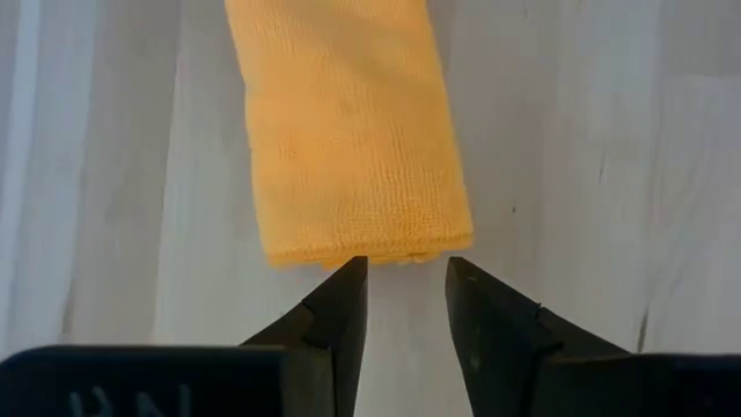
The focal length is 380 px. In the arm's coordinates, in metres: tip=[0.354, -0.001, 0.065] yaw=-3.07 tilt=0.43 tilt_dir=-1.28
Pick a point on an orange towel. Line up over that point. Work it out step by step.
Orange towel: pixel (359, 189)
Where the gripper would land: (410, 262)
Offset right in the picture ≈ -0.018 m
Offset up in the picture ≈ 0.029 m
Picture right, in the arm's axes = (cos(yaw), sin(yaw)) = (cos(-3.07), sin(-3.07)) = (-0.997, -0.072)
Picture up, in the arm's axes = (-sin(yaw), cos(yaw)) = (0.072, -0.997)
Move = offset right × picture right + offset up × picture up = -0.018 × (-0.997, -0.072) + 0.029 × (0.072, -0.997) = (0.020, -0.028) m
Target = tip + move = (0.354, -0.001) + (0.020, -0.028) = (0.374, -0.029) m
Distance to move = √(0.020² + (-0.028)²) = 0.034 m
Already lined up (within 0.02 m)? 0.034 ≥ 0.02, so no
